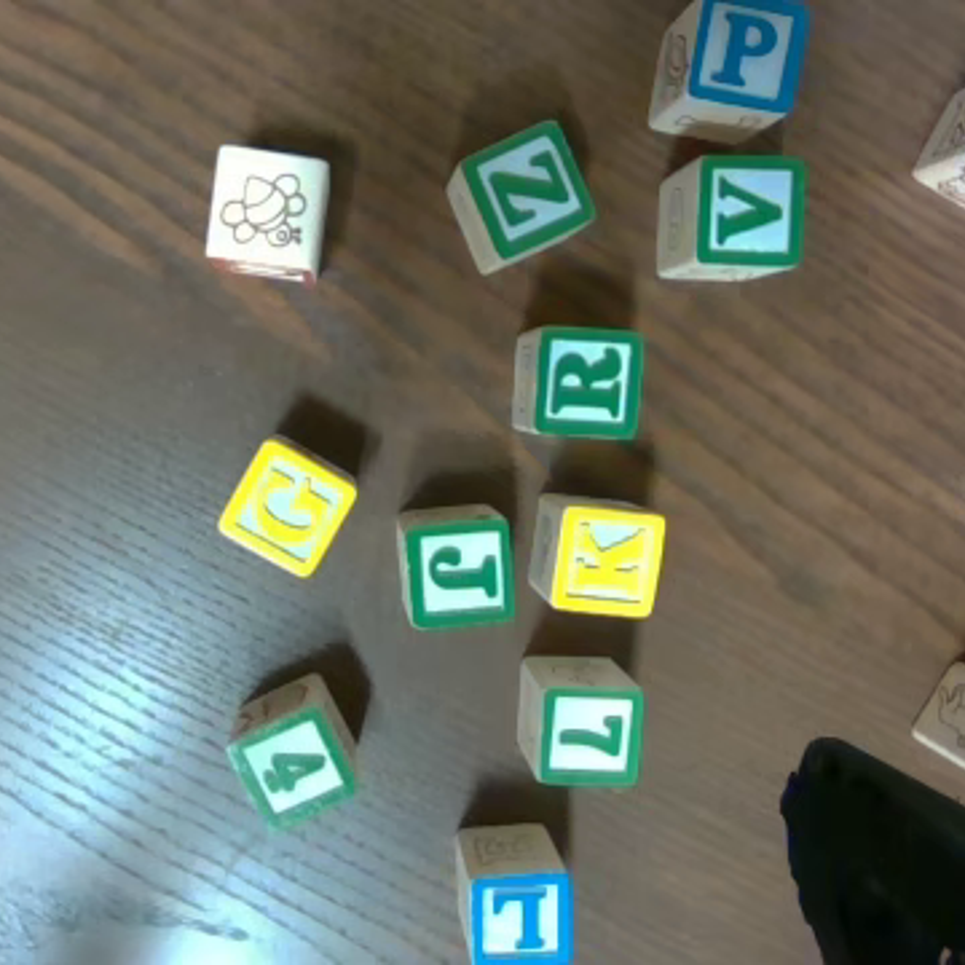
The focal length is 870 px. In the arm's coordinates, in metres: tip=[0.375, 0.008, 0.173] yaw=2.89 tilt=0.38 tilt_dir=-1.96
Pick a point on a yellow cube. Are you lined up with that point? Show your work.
Yellow cube: pixel (290, 499)
Going straight down, the gripper lands at: (326, 560)
Offset right in the picture ≈ -0.010 m
Offset up in the picture ≈ 0.018 m
Picture right, in the arm's axes = (cos(yaw), sin(yaw)) = (cos(2.89), sin(2.89)) = (-0.969, 0.249)
Picture up, in the arm's axes = (-sin(yaw), cos(yaw)) = (-0.249, -0.969)
Move = offset right × picture right + offset up × picture up = -0.010 × (-0.969, 0.249) + 0.018 × (-0.249, -0.969) = (0.005, -0.020) m
New position = tip + move = (0.375, 0.008) + (0.005, -0.020) = (0.380, -0.012) m
Length of the move = √(0.005² + (-0.020)²) = 0.021 m
Lined up (within 0.02 m)? 0.021 ≥ 0.02, so no
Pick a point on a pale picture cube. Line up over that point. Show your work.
Pale picture cube: pixel (274, 186)
Going straight down, the gripper lands at: (326, 560)
Offset right in the picture ≈ -0.015 m
Offset up in the picture ≈ 0.103 m
Picture right, in the arm's axes = (cos(yaw), sin(yaw)) = (cos(2.89), sin(2.89)) = (-0.969, 0.249)
Picture up, in the arm's axes = (-sin(yaw), cos(yaw)) = (-0.249, -0.969)
Move = offset right × picture right + offset up × picture up = -0.015 × (-0.969, 0.249) + 0.103 × (-0.249, -0.969) = (-0.011, -0.104) m
New position = tip + move = (0.375, 0.008) + (-0.011, -0.104) = (0.364, -0.096) m
Length of the move = √((-0.011)² + (-0.104)²) = 0.105 m
Lined up before moving (within 0.02 m)? 0.105 ≥ 0.02, so no
